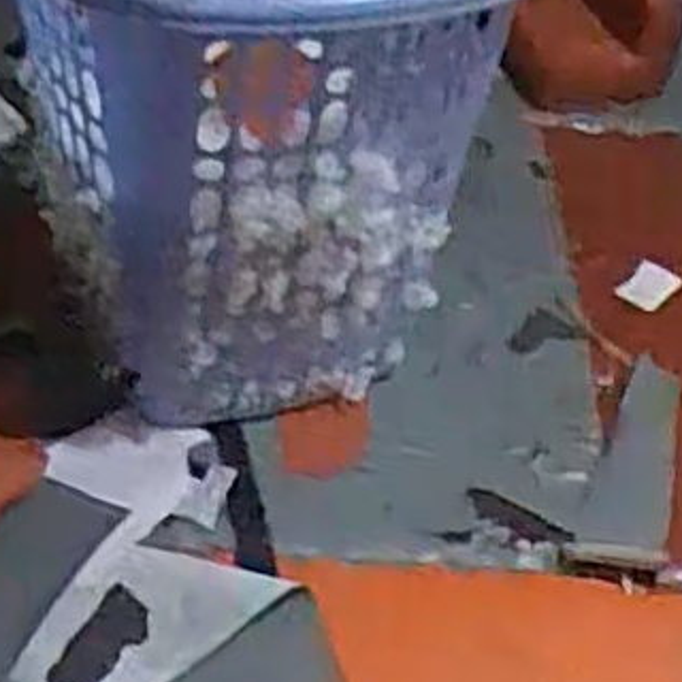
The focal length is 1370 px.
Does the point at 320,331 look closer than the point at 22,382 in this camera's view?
Yes

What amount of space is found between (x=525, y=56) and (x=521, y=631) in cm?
83.4

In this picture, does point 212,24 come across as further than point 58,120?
No

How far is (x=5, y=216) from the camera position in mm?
1249

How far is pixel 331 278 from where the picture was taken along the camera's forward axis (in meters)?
1.02

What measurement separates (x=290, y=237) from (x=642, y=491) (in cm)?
43.4

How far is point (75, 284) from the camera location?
1081mm

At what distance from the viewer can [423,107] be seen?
1068 millimetres

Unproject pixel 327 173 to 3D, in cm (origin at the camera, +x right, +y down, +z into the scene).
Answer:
(-0.9, -11.7, 95.9)

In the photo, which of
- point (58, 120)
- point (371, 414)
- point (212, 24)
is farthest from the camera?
point (371, 414)

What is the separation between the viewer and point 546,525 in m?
1.09

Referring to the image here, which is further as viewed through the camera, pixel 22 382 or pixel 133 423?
pixel 22 382

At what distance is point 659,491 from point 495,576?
22.8cm

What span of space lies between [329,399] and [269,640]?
0.801 feet

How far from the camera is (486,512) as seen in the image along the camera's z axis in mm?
1092

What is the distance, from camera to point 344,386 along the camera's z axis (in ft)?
3.72

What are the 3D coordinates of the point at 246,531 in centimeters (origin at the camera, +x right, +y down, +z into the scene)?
(-7.4, 14.9, 108.2)

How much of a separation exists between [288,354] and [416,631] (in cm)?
23.2

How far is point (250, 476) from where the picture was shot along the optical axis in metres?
1.09

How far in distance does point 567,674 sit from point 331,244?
360 mm

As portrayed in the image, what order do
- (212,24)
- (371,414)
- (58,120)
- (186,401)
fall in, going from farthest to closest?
(371,414) > (186,401) > (58,120) > (212,24)

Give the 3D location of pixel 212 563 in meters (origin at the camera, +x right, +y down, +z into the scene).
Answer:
(-0.094, 0.163, 1.014)

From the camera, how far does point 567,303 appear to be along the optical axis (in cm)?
127.2
